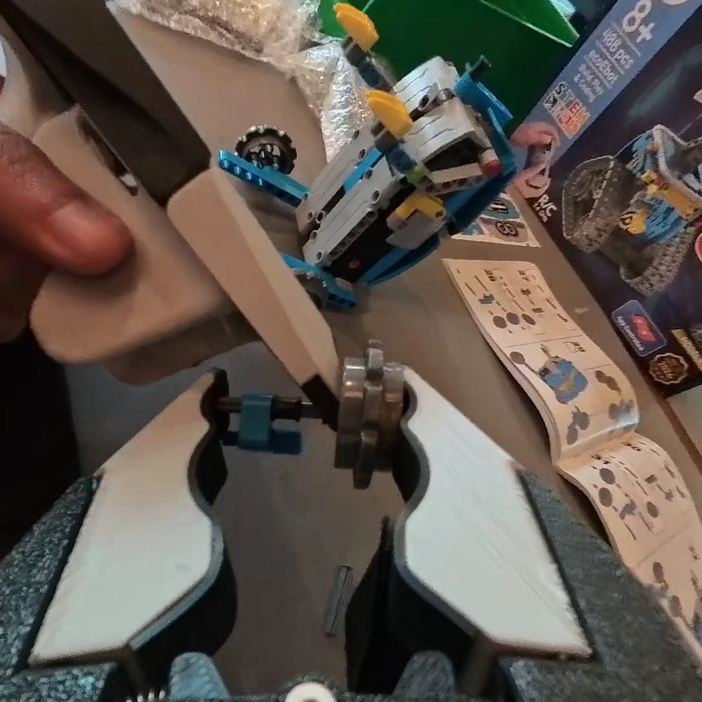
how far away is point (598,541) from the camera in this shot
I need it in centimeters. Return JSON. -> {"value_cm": 7.6}
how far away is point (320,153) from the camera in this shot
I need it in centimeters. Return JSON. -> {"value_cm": 38.8}
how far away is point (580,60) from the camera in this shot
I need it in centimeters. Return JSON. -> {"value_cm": 48.7}
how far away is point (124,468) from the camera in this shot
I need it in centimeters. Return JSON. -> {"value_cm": 8.7}
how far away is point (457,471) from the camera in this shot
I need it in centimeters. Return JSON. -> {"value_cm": 9.1}
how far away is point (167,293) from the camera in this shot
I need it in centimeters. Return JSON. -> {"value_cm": 10.8}
